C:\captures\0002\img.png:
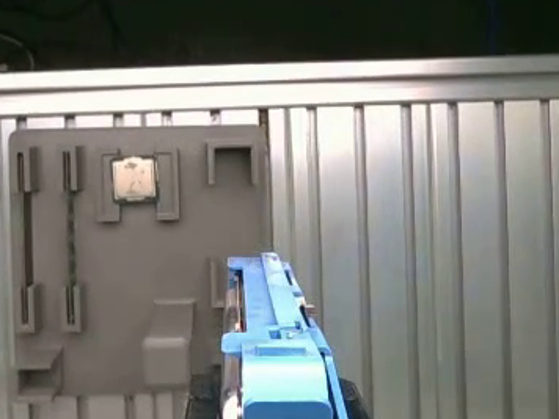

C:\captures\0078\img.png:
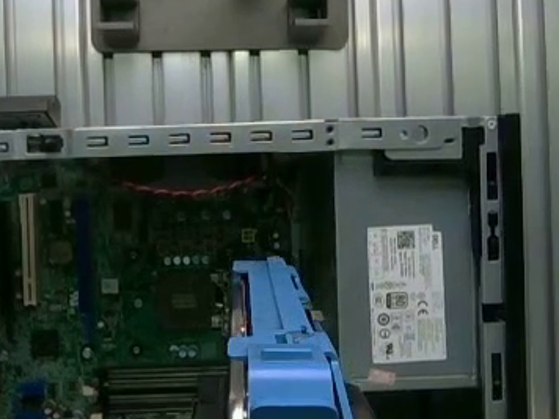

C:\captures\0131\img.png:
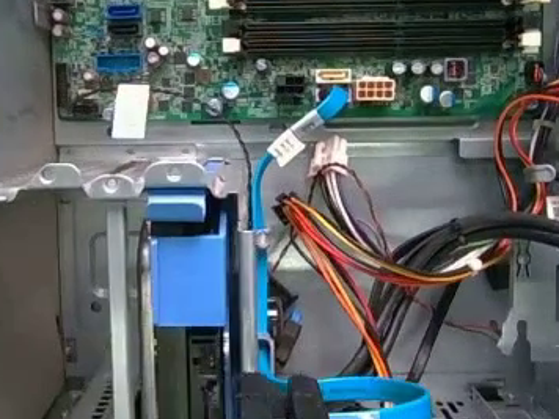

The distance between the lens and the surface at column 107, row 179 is 17.2 centimeters.
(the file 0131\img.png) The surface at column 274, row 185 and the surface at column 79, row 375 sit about 14.9 centimeters from each other.
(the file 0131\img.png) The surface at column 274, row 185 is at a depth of 32.7 centimeters.
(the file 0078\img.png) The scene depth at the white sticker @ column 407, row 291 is 36.3 centimeters.
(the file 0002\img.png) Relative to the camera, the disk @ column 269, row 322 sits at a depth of 16.8 centimeters.
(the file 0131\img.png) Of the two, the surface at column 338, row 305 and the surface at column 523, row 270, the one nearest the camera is the surface at column 523, row 270.
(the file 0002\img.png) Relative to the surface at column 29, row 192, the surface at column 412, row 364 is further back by 7.7 centimeters.
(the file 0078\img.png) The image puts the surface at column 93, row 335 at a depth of 48.6 centimeters.
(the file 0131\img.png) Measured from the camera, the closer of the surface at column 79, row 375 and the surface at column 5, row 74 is the surface at column 5, row 74.
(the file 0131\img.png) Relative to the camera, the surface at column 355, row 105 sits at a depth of 31.4 centimeters.
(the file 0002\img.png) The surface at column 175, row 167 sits 49.2 centimeters from the camera.
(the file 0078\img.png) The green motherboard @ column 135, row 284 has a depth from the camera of 48.8 centimeters.
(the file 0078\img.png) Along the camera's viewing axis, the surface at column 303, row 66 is 50.7 centimeters out.
